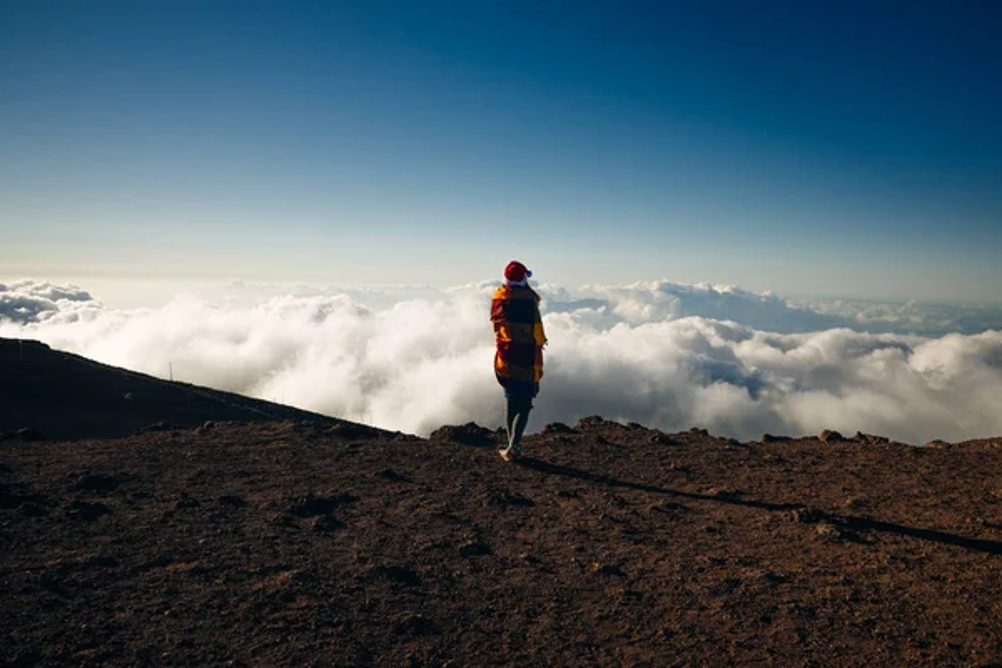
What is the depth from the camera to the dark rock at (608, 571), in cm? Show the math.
Edges: (592, 569), (623, 571)
True size across the view ≈ 27.1 cm
Size in pixels = √((623 − 592)² + (571 − 569)²) = 31 px
Focal length ≈ 520 px
Depth = focal length × true size / size in pixels = 520 × 27.1 / 31 = 454.6 cm
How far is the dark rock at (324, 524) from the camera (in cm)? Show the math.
Edges: (311, 523), (342, 523)
True size across the view ≈ 30.9 cm
Size in pixels = 342 − 311 = 31 px
Depth = focal length × true size / size in pixels = 520 × 30.9 / 31 = 518.3 cm
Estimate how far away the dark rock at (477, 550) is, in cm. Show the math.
Edges: (458, 550), (490, 548)
True size across the view ≈ 29.4 cm
Size in pixels = √((490 − 458)² + (550 − 548)²) = 32 px
Depth = focal length × true size / size in pixels = 520 × 29.4 / 32 = 477.8 cm
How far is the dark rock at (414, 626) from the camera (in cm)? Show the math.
Edges: (394, 625), (439, 627)
True size across the view ≈ 30.2 cm
Size in pixels = √((439 − 394)² + (627 − 625)²) = 45 px
Depth = focal length × true size / size in pixels = 520 × 30.2 / 45 = 349.0 cm
